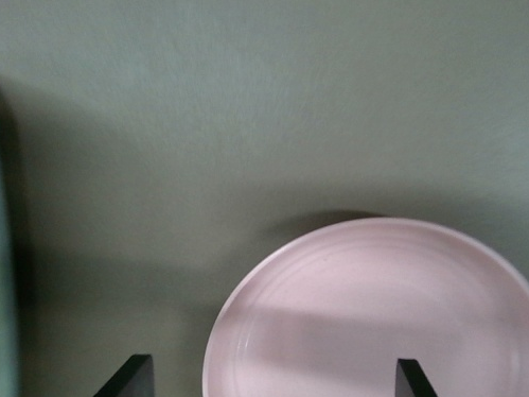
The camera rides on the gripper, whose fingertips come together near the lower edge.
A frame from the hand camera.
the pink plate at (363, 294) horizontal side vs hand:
right
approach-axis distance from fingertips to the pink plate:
7.8 cm
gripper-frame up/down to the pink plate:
1.5 cm up
